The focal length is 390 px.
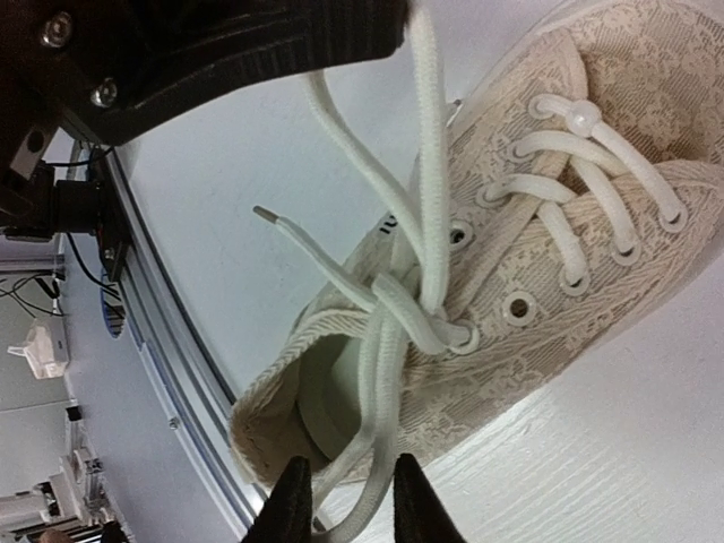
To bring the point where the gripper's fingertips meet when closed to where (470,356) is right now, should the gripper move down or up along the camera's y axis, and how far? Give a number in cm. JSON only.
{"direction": "up", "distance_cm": 3.0}

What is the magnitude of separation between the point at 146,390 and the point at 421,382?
36.0 cm

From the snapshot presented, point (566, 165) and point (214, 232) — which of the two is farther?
point (214, 232)

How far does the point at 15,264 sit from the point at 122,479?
414 millimetres

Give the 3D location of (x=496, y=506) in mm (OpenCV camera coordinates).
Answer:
(67, 110, 153)

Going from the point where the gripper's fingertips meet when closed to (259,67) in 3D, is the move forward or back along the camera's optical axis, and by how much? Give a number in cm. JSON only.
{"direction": "back", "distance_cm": 2.9}

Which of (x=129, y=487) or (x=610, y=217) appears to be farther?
(x=129, y=487)

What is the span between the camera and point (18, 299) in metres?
0.55

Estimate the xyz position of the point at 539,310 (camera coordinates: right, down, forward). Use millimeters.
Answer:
(46, 9, 90)

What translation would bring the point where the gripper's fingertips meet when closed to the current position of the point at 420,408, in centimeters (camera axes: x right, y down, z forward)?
(1.6, -1.4, 0.7)

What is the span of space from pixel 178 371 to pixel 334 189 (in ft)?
0.69

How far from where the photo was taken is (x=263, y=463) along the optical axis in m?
0.12

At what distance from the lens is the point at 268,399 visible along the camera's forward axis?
0.13 m

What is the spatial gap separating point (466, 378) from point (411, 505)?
1.49 inches

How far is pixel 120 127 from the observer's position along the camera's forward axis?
77mm

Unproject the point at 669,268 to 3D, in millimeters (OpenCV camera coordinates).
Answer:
(82, -1, 79)

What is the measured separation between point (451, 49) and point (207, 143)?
0.20 m

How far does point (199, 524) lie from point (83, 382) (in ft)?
1.33

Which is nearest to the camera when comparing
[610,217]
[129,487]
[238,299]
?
[610,217]

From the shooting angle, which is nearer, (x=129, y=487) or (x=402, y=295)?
(x=402, y=295)

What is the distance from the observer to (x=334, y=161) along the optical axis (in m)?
0.20

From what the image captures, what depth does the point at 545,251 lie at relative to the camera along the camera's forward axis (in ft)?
0.29

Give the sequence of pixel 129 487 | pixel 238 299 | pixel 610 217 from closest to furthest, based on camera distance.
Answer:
pixel 610 217 < pixel 238 299 < pixel 129 487

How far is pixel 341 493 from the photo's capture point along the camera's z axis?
210 millimetres

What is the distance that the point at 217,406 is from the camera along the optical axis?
26.7 cm

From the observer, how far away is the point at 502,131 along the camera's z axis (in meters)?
0.10

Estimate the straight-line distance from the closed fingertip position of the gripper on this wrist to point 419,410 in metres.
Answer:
0.02
